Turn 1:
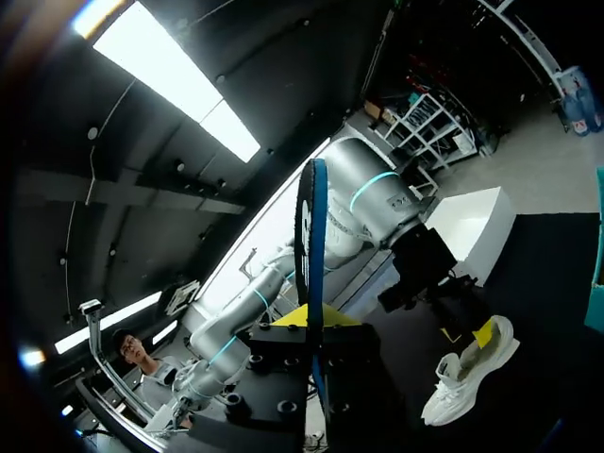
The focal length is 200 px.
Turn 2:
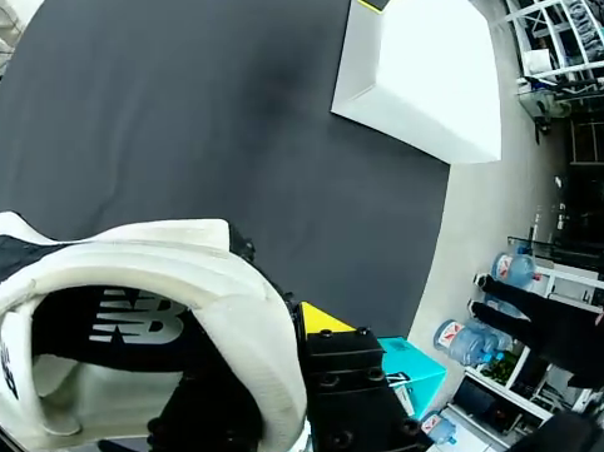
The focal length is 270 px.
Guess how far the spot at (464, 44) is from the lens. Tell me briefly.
The depth is 1.1 ft.
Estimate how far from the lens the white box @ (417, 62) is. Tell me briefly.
Depth: 1.0 ft.
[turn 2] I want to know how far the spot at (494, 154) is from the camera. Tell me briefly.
Close to 1.2 ft.
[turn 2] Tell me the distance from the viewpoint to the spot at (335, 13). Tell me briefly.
It's roughly 1.3 ft from the lens.
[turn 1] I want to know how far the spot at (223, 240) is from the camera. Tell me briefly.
I'd say 16.4 ft.
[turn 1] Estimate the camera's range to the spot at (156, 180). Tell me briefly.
That's 6.1 ft.
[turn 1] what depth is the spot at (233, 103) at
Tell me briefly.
Looks like 7.5 ft.
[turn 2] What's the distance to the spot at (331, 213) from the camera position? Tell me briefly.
1.4 ft, roughly.
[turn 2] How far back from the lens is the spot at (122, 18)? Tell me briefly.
The camera is 0.9 ft from the spot at (122, 18).
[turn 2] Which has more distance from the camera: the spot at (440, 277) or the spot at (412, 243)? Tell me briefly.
I think the spot at (440, 277).
